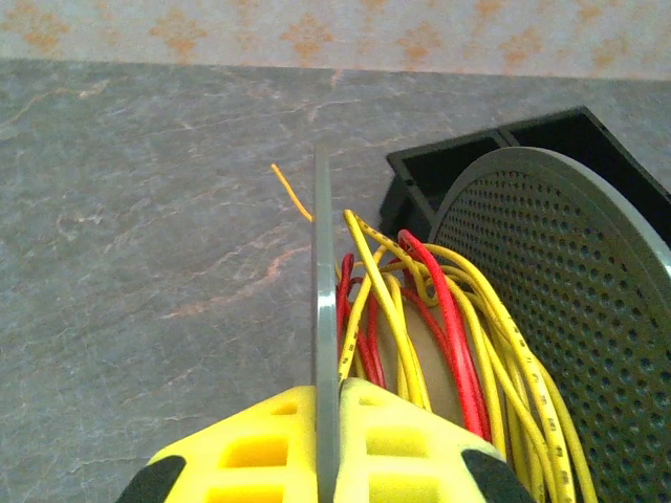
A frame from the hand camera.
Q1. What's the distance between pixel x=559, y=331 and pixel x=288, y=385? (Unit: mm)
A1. 242

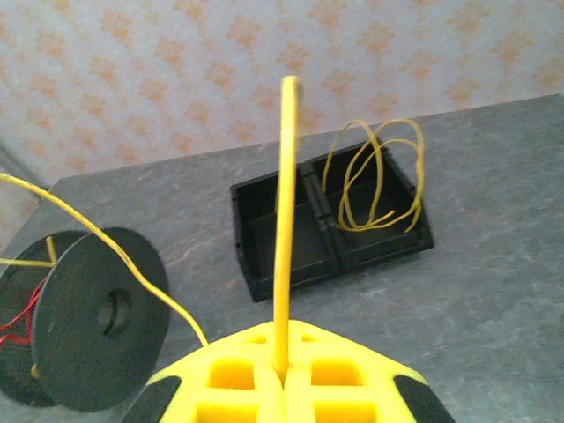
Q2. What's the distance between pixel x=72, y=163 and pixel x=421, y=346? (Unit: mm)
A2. 845

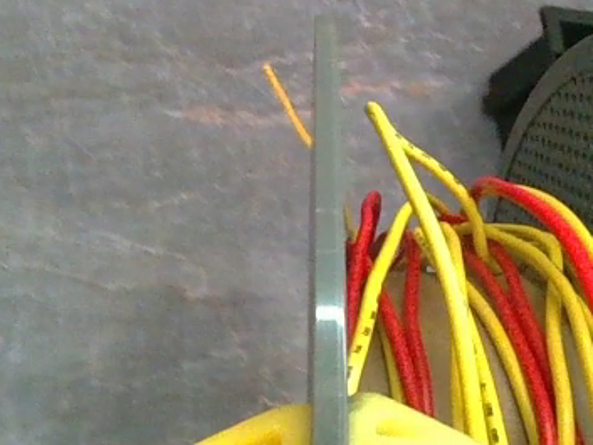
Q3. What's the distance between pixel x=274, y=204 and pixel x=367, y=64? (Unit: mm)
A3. 116

